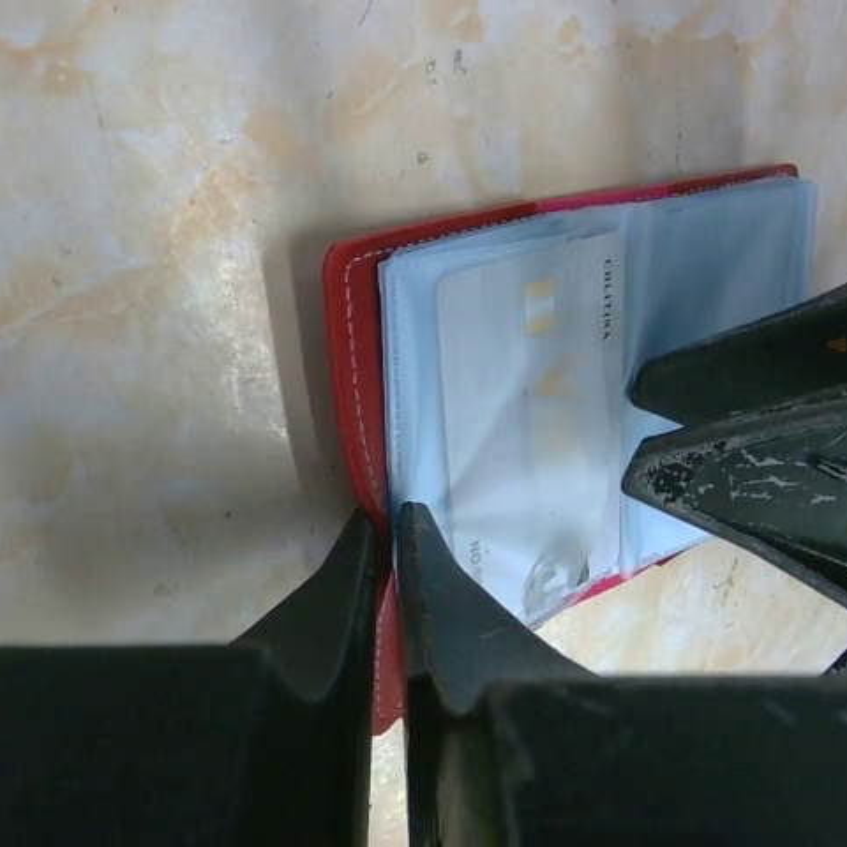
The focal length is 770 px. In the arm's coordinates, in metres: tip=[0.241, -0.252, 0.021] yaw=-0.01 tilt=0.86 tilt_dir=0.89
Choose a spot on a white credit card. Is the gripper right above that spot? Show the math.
White credit card: pixel (526, 307)
Going straight down, the gripper lands at: (366, 510)
Gap right in the image: about 0.032 m
Gap up in the image: about 0.040 m
Image right, in the arm's axes = (cos(yaw), sin(yaw)) = (cos(-0.01), sin(-0.01)) = (1.000, -0.010)
Image up, in the arm's axes = (-sin(yaw), cos(yaw)) = (0.010, 1.000)
Move = gap right * image right + gap up * image up = 0.032 * (1.000, -0.010) + 0.040 * (0.010, 1.000) = (0.032, 0.040) m
Goal = tip + move = (0.241, -0.252) + (0.032, 0.040) = (0.273, -0.212) m
Length of the move = sqrt(0.032^2 + 0.040^2) = 0.051 m
Lined up (within 0.02 m)? 0.051 >= 0.02, so no
